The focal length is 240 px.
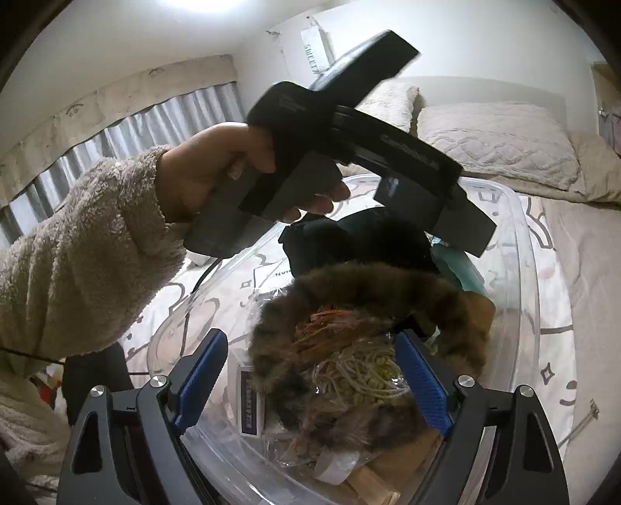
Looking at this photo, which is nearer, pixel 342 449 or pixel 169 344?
pixel 342 449

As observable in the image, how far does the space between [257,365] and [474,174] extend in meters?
0.848

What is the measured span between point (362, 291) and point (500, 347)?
0.854 ft

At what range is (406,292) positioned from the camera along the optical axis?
16.6cm

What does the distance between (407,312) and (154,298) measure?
68.7 cm

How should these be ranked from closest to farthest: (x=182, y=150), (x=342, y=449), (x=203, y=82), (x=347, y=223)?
(x=342, y=449) < (x=182, y=150) < (x=347, y=223) < (x=203, y=82)

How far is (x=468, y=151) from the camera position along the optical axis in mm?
619

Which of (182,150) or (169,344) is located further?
(169,344)

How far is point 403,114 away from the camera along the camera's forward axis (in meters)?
0.817

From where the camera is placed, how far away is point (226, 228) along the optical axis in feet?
0.517

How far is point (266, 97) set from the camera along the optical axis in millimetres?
98

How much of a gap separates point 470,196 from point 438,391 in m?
0.720

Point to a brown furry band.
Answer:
(373,280)

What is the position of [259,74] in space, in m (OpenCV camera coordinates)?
(-0.362, -1.320, 1.217)

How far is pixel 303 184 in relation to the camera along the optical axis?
150 millimetres

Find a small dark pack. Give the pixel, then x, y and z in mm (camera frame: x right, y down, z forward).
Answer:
(248, 404), at (-46, 99, 149)

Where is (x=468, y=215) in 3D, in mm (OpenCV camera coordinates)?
(133, -45, 171)

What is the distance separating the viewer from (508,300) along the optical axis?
0.301 meters

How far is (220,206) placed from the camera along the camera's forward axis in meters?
0.147
